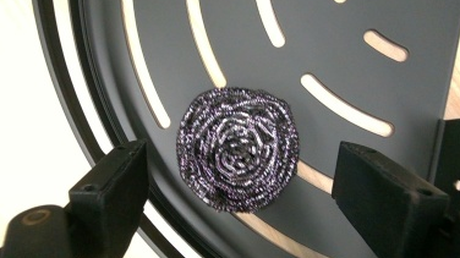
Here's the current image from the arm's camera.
How far from the camera would you say the round steel-wool scourer is? Say it as you would aloud.
twelve centimetres
What gripper opening do I need for the round steel-wool scourer? Say it as you would aloud.
five centimetres
